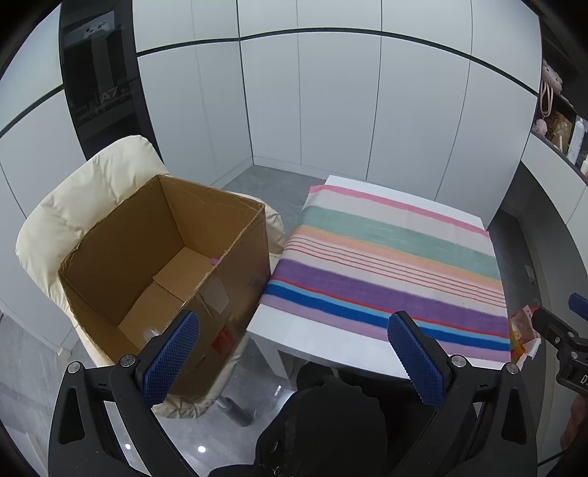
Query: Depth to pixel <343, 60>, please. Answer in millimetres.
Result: Approx. 879 mm
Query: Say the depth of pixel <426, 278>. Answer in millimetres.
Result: Approx. 420 mm
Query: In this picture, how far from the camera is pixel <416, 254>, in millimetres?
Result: Approx. 466 mm
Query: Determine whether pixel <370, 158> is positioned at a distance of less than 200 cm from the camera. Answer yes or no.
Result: Yes
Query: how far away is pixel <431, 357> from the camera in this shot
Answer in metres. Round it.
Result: Approx. 0.06 m
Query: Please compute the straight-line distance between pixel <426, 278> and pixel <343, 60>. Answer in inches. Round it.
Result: Approx. 46 in
